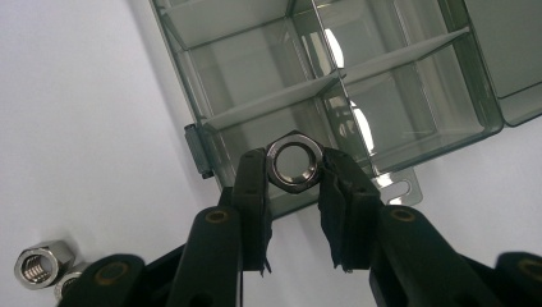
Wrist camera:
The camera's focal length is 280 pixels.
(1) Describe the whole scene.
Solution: A black two-fingered gripper holds a shiny metal nut near the edge of an open, see-through compartment box. More metal nuts lie at the lower left, partly hidden by the gripper. Everything is set against a plain white surface.
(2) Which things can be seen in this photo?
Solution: A black gripper, metal nuts and a see-through compartment box on a white surface.
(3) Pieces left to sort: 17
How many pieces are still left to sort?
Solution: 17 pieces
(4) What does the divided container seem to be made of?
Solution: It seems to be made of clear, tinted plastic.
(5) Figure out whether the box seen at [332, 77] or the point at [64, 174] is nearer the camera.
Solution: The box seen at [332, 77]
